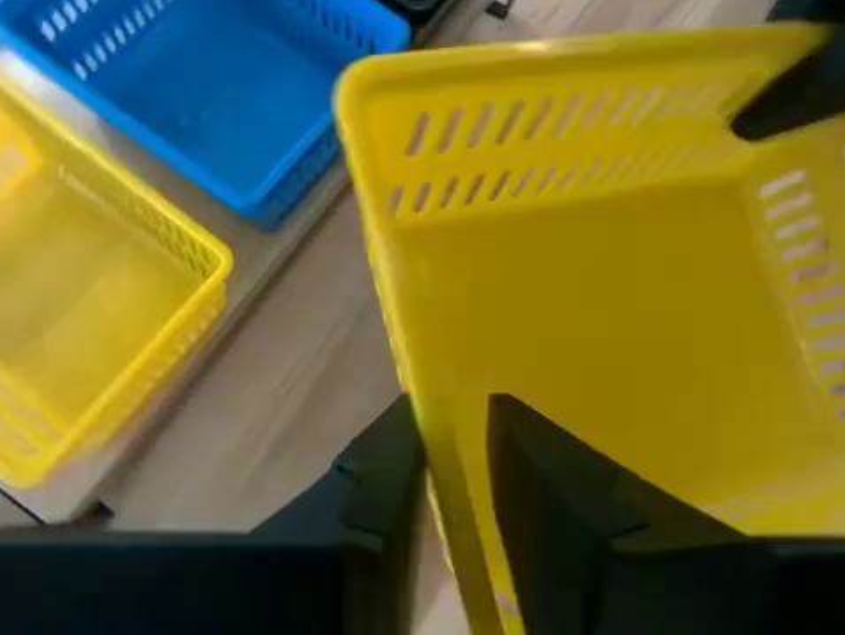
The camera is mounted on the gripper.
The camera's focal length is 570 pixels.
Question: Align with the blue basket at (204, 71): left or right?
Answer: left

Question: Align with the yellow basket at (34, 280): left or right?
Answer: left

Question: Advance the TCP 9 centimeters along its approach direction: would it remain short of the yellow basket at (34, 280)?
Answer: yes

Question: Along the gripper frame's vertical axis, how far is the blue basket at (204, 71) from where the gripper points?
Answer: up 7.9 centimeters

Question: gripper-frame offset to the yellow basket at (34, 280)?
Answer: left 20.1 centimeters / down 2.2 centimeters / forward 17.7 centimeters

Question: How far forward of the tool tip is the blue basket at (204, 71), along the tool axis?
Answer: 25.7 centimeters

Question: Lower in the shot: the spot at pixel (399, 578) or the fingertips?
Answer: the spot at pixel (399, 578)

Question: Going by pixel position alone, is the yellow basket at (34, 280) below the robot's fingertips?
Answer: no

